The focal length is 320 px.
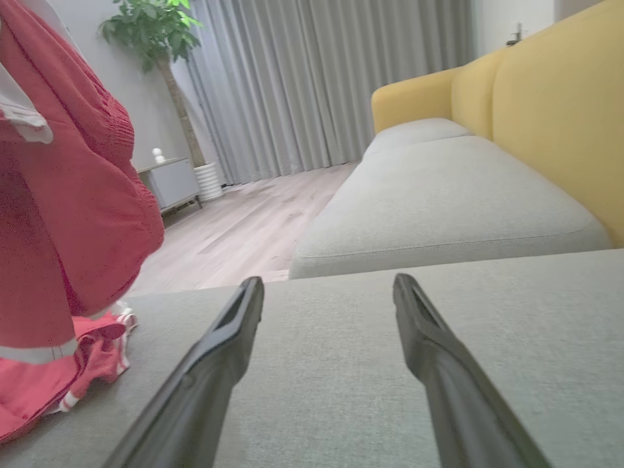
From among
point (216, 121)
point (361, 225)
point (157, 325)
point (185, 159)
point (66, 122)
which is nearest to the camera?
point (66, 122)

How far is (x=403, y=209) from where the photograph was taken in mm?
640

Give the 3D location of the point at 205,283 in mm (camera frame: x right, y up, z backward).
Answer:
(-482, -227, -1457)

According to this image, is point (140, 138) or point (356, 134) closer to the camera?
point (140, 138)

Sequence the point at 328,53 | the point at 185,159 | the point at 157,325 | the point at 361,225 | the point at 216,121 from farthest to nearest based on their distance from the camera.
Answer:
the point at 216,121
the point at 328,53
the point at 185,159
the point at 361,225
the point at 157,325

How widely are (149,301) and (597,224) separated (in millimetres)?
713

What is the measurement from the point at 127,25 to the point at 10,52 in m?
3.32

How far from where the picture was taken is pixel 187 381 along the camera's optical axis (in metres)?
0.07

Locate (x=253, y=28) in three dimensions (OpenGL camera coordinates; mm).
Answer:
(-605, 2119, -3465)

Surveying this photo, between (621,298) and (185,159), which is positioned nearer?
(621,298)

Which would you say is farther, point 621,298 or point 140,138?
point 140,138

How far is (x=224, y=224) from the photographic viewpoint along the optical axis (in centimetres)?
239.5

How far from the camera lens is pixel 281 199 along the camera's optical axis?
2.73 m

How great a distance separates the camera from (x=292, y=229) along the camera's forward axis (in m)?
1.89

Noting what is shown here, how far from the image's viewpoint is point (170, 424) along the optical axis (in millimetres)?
59

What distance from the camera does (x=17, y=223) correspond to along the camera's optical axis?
0.23 metres

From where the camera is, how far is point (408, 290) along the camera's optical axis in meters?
0.09

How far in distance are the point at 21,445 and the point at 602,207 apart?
0.86 metres

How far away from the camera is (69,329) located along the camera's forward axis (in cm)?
24.1

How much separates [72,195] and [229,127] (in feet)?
12.98

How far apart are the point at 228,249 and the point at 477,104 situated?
1.46m

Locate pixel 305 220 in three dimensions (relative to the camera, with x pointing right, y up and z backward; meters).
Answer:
(-0.042, 0.080, -2.003)

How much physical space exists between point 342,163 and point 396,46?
1233 mm
